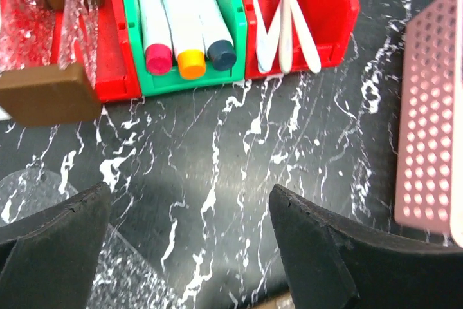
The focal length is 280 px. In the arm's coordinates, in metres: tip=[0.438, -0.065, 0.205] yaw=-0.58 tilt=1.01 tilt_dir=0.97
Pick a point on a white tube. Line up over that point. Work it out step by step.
White tube: at (184, 20)
Going straight down, the gripper lands at: (185, 192)
Gap right in the image ≈ -0.004 m
Gap up in the image ≈ 0.178 m
Image right, in the arm's axes = (cos(yaw), sin(yaw)) = (cos(-0.58), sin(-0.58)) = (0.836, -0.548)
Image up, in the arm's axes = (-sin(yaw), cos(yaw)) = (0.548, 0.836)
Move = gap right * image right + gap up * image up = -0.004 * (0.836, -0.548) + 0.178 * (0.548, 0.836) = (0.094, 0.151) m
Target = tip + move = (0.438, -0.065) + (0.094, 0.151) = (0.532, 0.086) m
Distance to move = sqrt(0.094^2 + 0.151^2) = 0.178 m
Lined up to begin with (within 0.02 m)? 0.178 >= 0.02, so no
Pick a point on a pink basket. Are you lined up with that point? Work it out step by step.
Pink basket: at (432, 164)
Going straight down, the gripper lands at: (185, 192)
Gap right in the image ≈ 0.260 m
Gap up in the image ≈ 0.030 m
Image right, in the arm's axes = (cos(yaw), sin(yaw)) = (cos(-0.58), sin(-0.58)) = (0.836, -0.548)
Image up, in the arm's axes = (-sin(yaw), cos(yaw)) = (0.548, 0.836)
Move = gap right * image right + gap up * image up = 0.260 * (0.836, -0.548) + 0.030 * (0.548, 0.836) = (0.234, -0.117) m
Target = tip + move = (0.438, -0.065) + (0.234, -0.117) = (0.672, -0.182) m
Distance to move = sqrt(0.234^2 + (-0.117)^2) = 0.262 m
Lined up (within 0.02 m)? 0.262 >= 0.02, so no
